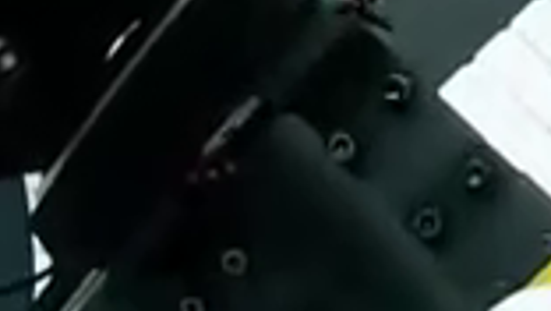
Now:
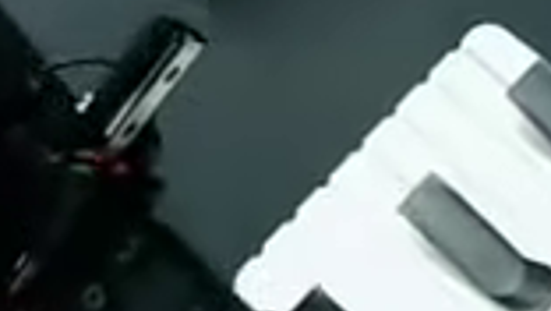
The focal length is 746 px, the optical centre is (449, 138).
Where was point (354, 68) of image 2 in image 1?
out of view
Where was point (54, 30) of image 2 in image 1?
out of view
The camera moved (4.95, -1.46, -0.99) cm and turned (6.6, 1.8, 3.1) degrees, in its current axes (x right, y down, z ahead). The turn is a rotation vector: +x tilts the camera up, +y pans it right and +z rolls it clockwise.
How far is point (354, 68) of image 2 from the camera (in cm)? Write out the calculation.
In image 1: out of view, so can't triangulate
Estimated depth ≈ 33.1 cm
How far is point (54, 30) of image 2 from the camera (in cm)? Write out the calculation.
In image 1: out of view, so can't triangulate
Estimated depth ≈ 35.6 cm
